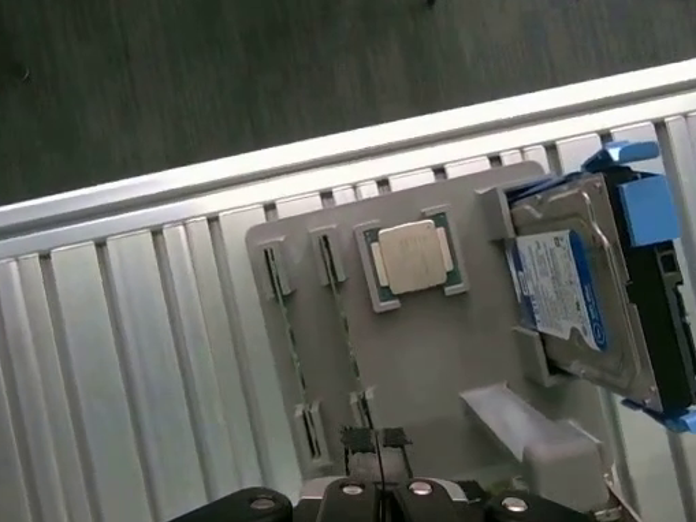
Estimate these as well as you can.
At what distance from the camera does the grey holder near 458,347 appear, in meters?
Roughly 0.363 m
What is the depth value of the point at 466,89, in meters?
Roughly 1.218 m
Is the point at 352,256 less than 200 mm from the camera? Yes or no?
No
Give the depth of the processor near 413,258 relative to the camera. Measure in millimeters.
Roughly 349 mm
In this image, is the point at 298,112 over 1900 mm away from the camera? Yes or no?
No
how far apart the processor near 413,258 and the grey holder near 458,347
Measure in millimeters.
Roughly 69 mm
